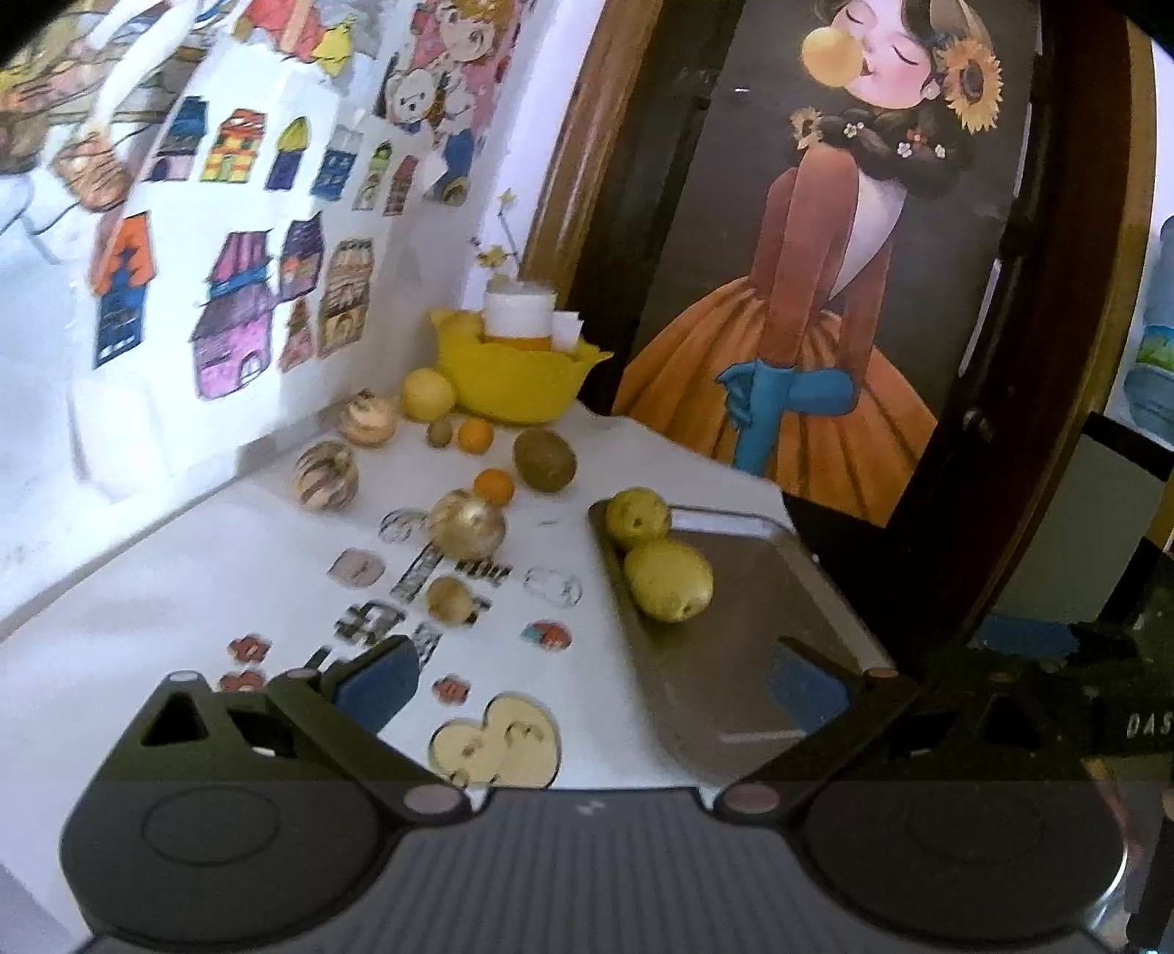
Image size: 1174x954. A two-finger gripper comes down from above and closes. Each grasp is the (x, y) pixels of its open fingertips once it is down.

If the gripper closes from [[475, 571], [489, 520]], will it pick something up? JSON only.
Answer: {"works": true}

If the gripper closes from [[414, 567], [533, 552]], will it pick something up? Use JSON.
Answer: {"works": false, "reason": "slips"}

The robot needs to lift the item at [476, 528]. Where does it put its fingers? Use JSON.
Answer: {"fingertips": [[401, 536], [520, 534]]}

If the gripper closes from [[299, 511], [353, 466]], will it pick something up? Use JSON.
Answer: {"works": true}

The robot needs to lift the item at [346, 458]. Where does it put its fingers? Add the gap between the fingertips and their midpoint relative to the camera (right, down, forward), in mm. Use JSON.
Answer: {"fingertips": [[288, 479], [357, 501]], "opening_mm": 58, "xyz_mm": [-190, -13, 351]}

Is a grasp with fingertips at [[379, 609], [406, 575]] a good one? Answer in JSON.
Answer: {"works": false, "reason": "misses"}

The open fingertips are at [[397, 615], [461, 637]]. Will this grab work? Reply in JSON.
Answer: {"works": false, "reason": "misses"}

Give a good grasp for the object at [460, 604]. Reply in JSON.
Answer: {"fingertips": [[409, 609], [482, 604]]}

